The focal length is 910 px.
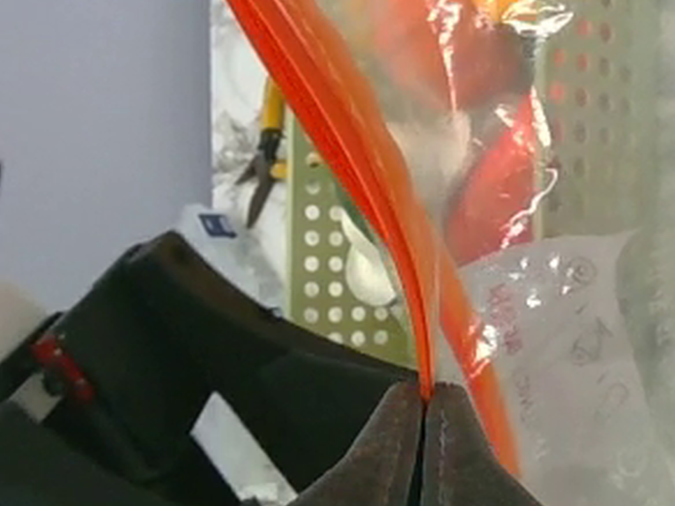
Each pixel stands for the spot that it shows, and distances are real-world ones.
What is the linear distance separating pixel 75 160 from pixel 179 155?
93 millimetres

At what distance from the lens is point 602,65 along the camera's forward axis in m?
0.37

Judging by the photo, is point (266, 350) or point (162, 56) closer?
point (266, 350)

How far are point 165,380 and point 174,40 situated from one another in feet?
2.18

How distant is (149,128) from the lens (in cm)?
86.3

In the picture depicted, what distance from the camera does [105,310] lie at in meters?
0.26

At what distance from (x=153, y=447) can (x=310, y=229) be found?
295 millimetres

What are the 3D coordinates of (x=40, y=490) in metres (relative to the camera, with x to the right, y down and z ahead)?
(-0.057, 0.047, 0.185)

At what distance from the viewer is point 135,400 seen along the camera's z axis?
9.88 inches

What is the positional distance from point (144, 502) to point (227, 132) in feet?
2.06

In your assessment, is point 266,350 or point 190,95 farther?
point 190,95

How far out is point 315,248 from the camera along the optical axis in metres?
0.53

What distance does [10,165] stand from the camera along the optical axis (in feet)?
2.63

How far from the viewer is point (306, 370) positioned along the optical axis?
271 millimetres

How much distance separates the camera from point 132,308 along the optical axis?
0.27 m

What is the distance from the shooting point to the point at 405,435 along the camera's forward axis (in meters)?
0.12

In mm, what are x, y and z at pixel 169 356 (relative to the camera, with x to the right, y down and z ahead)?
(-48, 30, 273)

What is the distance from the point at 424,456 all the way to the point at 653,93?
336 mm

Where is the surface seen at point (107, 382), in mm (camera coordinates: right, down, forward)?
(-59, 34, 245)

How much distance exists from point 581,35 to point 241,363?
0.650 ft

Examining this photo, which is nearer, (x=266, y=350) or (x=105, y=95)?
(x=266, y=350)
